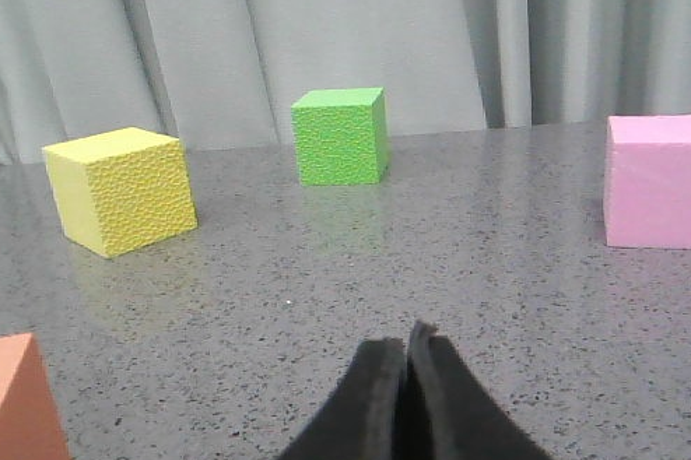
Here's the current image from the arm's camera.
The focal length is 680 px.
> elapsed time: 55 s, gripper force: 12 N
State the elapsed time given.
55 s
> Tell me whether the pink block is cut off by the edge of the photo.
Yes, at the right edge.
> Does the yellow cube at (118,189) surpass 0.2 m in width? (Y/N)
N
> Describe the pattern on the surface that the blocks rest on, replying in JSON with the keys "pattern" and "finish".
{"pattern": "speckled", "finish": "slightly glossy"}
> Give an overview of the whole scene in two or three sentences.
Several colored blocks sit spread out on a gray speckled surface: a yellow one on the left, a green one toward the back, a pink one at the right edge and part of an orange one in the lower left corner. Pale, draped-looking material with vertical folds hangs behind them. Dark, blurry gripper fingers poke into view at the bottom.
